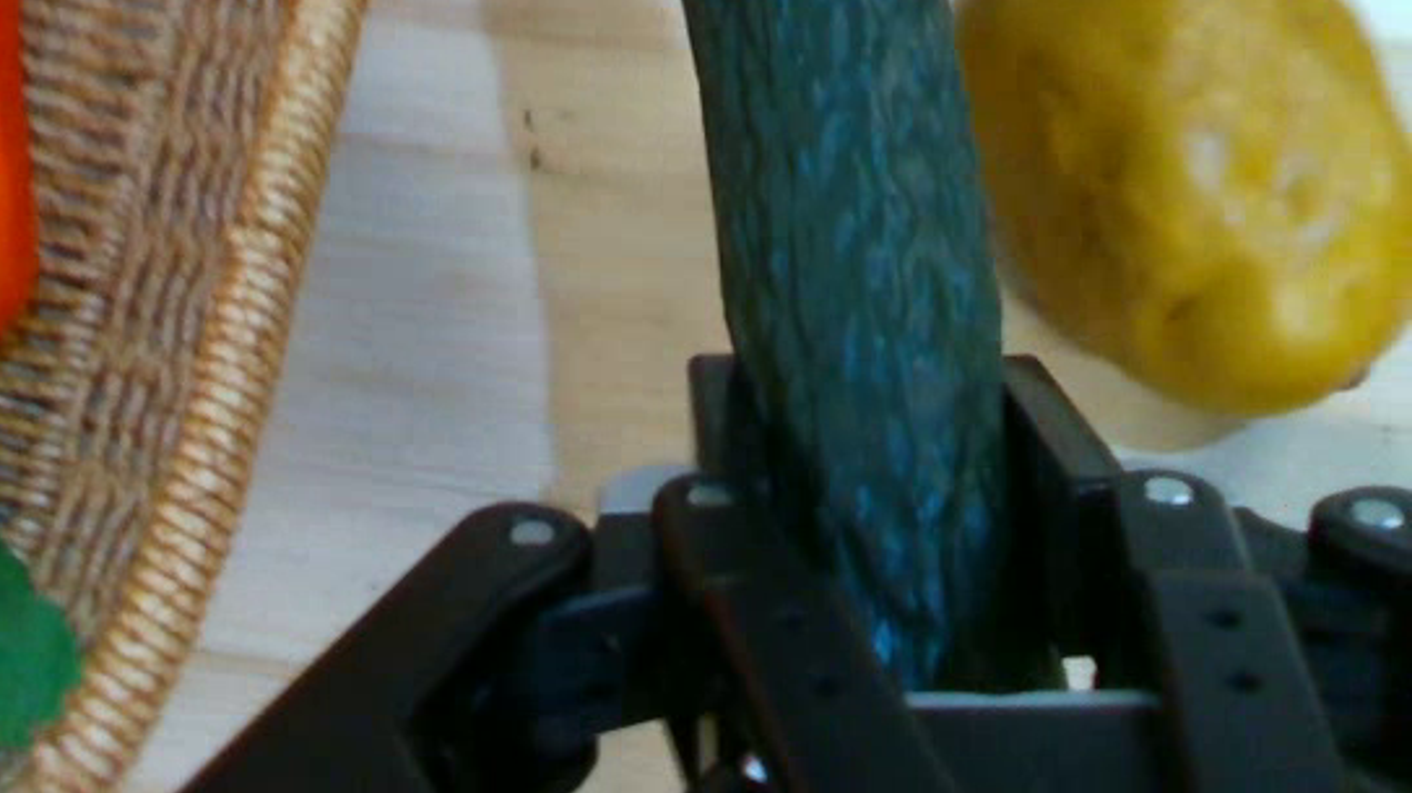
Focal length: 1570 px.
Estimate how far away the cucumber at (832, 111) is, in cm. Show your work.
True size ~ 2.6 cm
Opposite edges: (706, 134), (960, 88)
Apparent size = sqrt((960 - 706)**2 + (134 - 88)**2) = 258 px
Depth = focal length * true size / apparent size = 1570 * 2.6 / 258 = 15.8 cm
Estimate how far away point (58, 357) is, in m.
0.27
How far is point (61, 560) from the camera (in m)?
0.26
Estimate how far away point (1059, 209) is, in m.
0.26
